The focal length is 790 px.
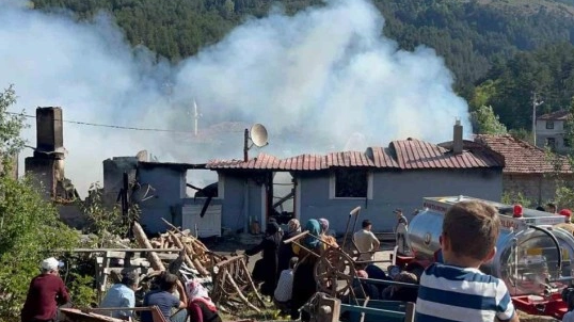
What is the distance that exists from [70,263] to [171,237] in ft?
11.1

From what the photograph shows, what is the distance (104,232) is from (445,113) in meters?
55.1

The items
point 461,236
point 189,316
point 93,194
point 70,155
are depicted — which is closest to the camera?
point 461,236

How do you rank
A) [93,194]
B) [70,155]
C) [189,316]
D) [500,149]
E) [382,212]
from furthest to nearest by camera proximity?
[70,155] → [500,149] → [382,212] → [93,194] → [189,316]

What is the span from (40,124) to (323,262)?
1639 centimetres

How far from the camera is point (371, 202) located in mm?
23485

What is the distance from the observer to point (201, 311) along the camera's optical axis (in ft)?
32.0

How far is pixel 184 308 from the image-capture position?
31.3 feet

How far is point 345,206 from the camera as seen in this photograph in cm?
2354

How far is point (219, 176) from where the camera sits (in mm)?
23806

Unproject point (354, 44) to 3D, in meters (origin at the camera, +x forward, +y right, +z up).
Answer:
(72.12, 6.20, 10.69)

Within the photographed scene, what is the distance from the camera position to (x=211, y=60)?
71.8 m

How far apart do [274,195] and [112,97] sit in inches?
1481

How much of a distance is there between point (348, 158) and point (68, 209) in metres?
8.17

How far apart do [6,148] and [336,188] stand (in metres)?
12.7

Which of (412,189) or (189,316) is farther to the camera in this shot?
(412,189)

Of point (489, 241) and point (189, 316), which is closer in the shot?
point (489, 241)

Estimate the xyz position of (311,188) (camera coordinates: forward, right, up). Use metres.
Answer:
(23.58, 0.72, -0.81)

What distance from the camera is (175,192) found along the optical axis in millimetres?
23856

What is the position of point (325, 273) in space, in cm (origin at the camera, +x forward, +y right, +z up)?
(1017, 50, -144)

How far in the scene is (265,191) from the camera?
942 inches

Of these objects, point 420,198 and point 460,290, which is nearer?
point 460,290

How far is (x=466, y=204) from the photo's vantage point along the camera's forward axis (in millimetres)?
3320
